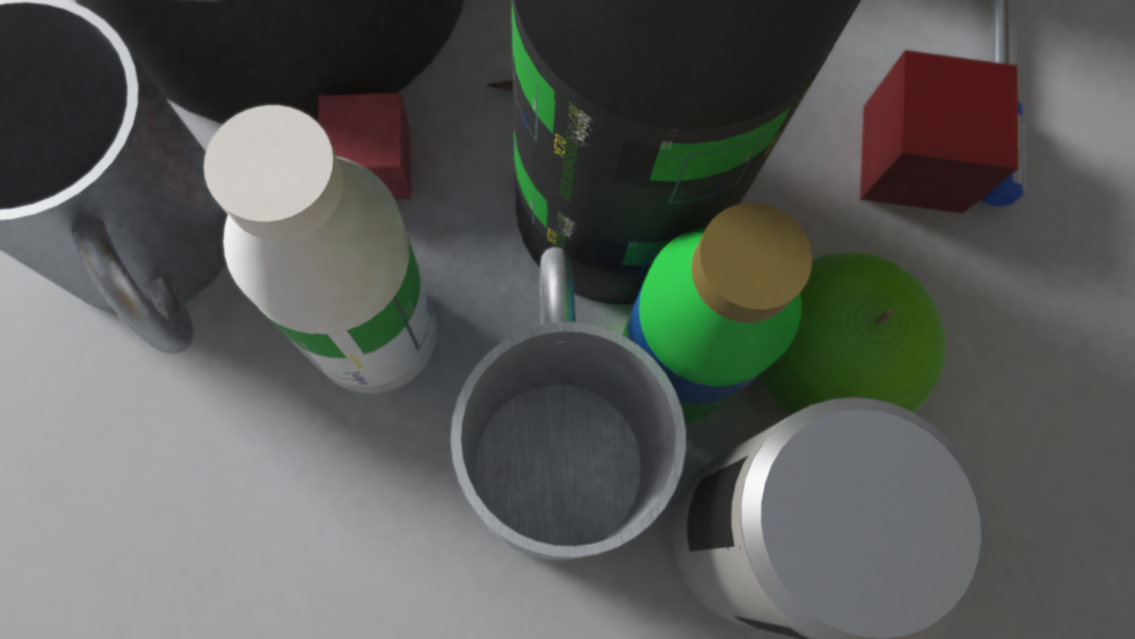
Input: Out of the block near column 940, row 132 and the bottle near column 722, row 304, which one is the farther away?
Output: The block
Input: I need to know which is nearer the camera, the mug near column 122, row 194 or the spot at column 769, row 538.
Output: The spot at column 769, row 538
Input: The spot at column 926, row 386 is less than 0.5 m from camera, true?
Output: Yes
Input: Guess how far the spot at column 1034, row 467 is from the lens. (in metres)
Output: 0.365 m
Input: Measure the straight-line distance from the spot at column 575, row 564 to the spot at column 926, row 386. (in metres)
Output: 0.145 m
